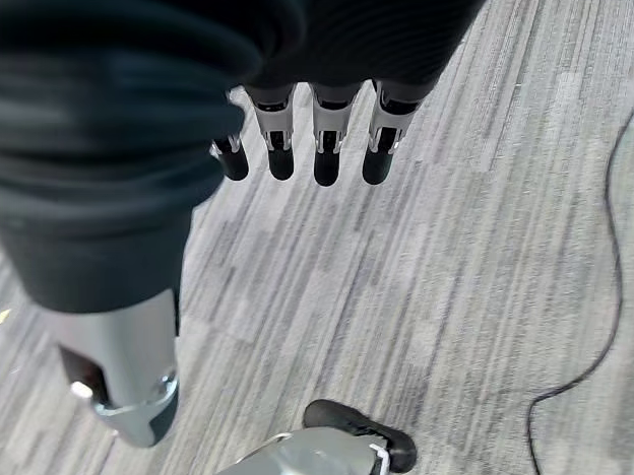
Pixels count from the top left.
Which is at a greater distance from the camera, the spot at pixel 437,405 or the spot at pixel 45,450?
The spot at pixel 45,450
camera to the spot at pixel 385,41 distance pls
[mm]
79 mm
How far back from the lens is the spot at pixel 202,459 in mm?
582 mm
